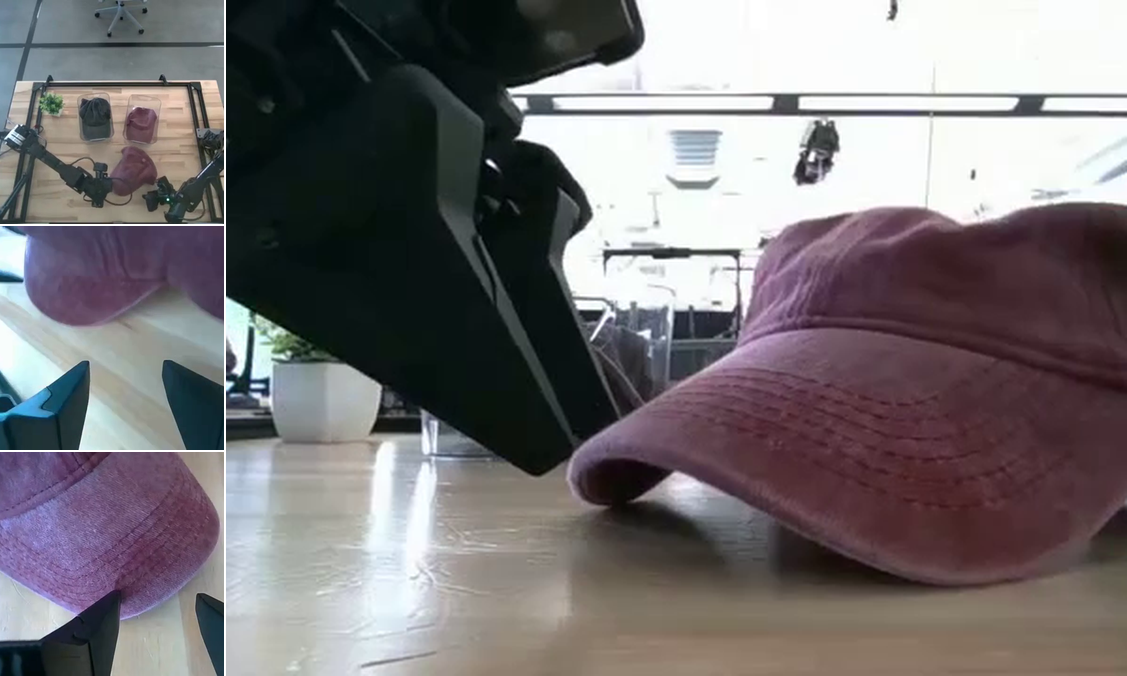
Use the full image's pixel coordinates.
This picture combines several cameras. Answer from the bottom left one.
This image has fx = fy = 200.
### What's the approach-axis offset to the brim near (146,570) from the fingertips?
12 mm

